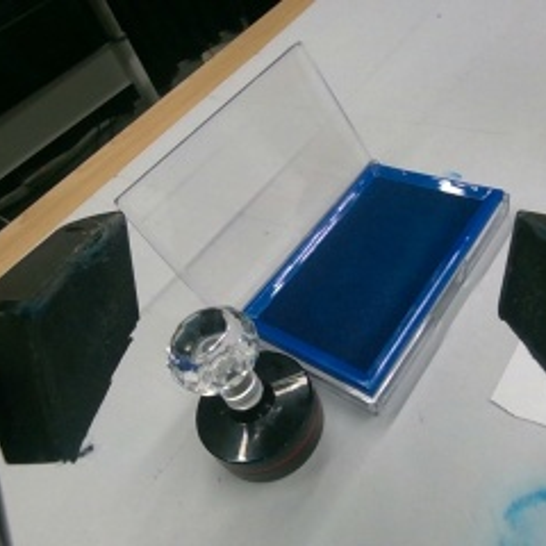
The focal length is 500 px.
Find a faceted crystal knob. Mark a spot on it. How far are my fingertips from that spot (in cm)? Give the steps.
Where the fingertips would meet: pixel (315, 252), depth: about 10.8 cm
Faceted crystal knob: pixel (214, 349), depth: about 17.1 cm
Ahead = object depth - fingertip depth = 17.1 - 10.8 = 6.3 cm
Right of the fingertips: about -3.2 cm
Down from the fingertips: about 3.1 cm
Distance = sqrt(ahead^2 + right^2 + down^2) = sqrt(6.3^2 + (-3.2)^2 + 3.1^2) = 7.7 cm
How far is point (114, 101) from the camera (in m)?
1.81
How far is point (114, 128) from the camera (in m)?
1.91
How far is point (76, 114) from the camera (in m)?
1.67
